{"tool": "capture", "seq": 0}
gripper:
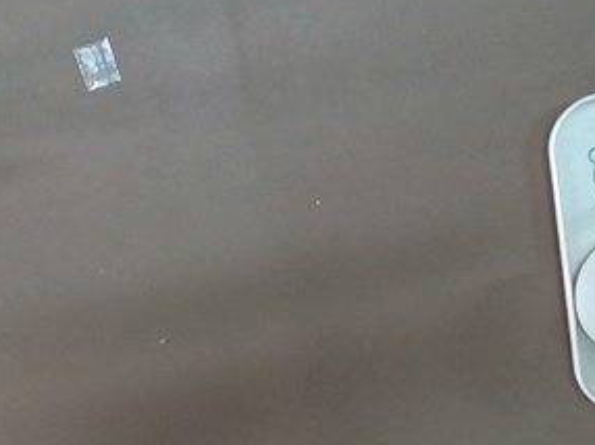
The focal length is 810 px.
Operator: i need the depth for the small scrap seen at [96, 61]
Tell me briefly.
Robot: Maybe 20.8 inches.
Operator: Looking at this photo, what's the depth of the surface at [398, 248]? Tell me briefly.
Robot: Maybe 22.2 inches.
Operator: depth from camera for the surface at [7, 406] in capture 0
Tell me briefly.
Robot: Looks like 21.6 inches.
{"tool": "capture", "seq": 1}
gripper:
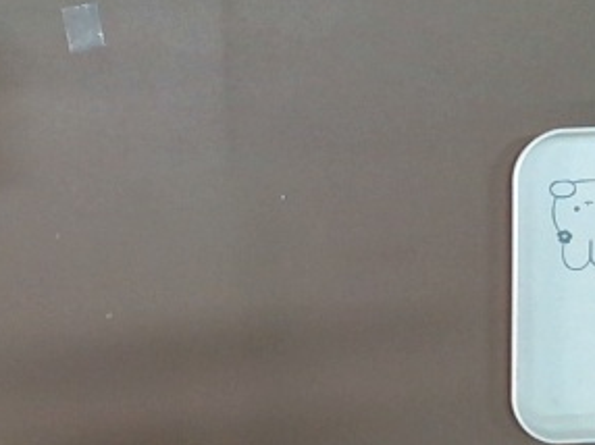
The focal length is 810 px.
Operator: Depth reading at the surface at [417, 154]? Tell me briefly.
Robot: 22.2 inches.
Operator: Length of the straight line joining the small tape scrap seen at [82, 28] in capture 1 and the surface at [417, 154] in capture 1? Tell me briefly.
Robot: 9.4 inches
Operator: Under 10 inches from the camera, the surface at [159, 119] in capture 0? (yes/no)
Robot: No.
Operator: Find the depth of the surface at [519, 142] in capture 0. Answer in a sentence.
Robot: The camera is 22.2 inches from the surface at [519, 142] in capture 0.
